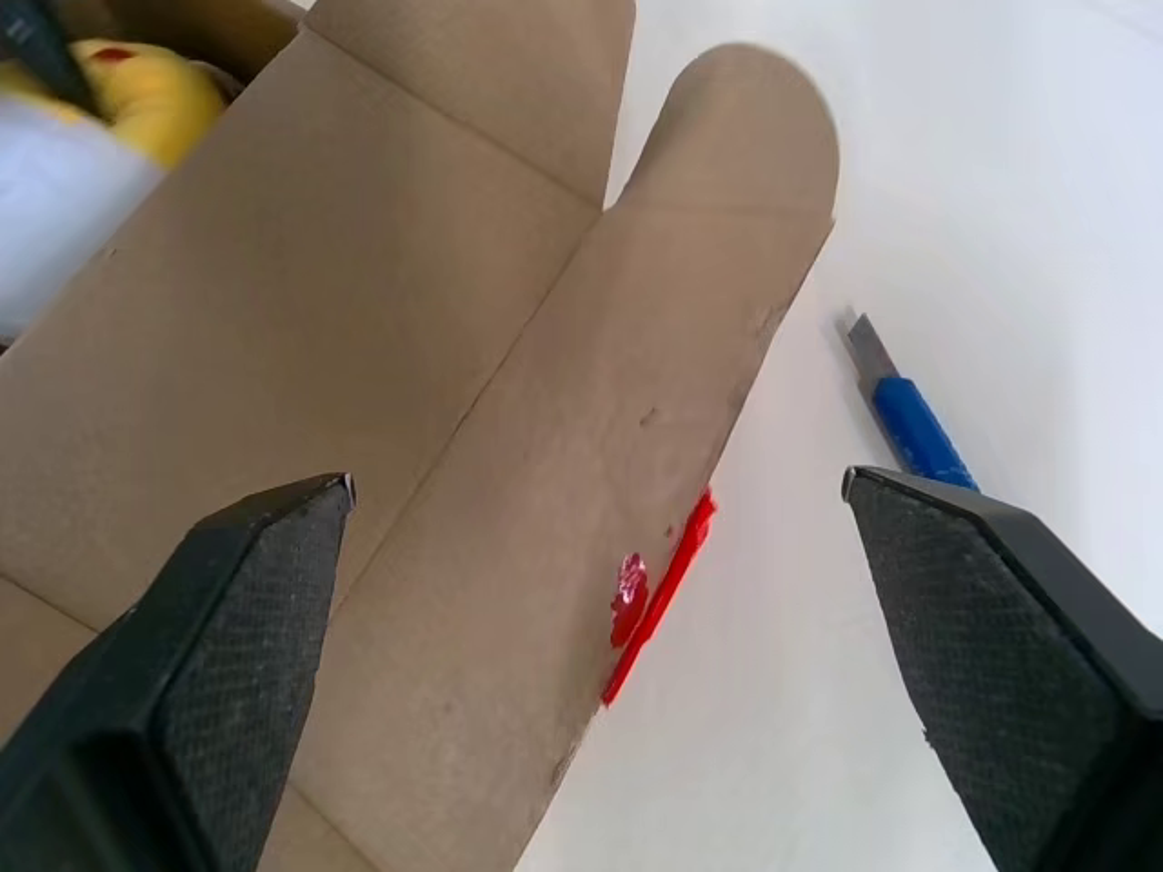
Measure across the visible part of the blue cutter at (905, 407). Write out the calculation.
Physical span ≈ 1.6 cm
Edges: (878, 425), (923, 397)
Apparent span = √((923 − 878)² + (425 − 397)²) = 53 px
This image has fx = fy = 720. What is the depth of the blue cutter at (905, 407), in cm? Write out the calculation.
Depth = focal length × physical span ÷ apparent span = 720 × 1.6 ÷ 53 = 21.7 cm
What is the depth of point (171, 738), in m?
0.055
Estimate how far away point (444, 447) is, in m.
0.191
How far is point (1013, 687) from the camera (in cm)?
6.6
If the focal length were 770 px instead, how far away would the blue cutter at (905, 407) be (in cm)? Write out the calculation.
Depth = focal length × physical span ÷ apparent span = 770 × 1.6 ÷ 53 = 23.2 cm
